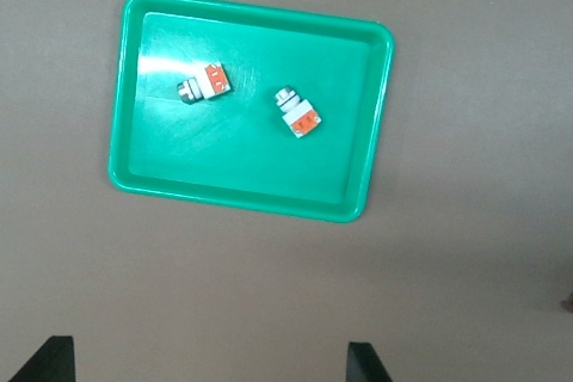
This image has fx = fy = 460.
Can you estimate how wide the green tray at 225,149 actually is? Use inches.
13.2
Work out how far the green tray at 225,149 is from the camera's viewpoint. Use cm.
61.7
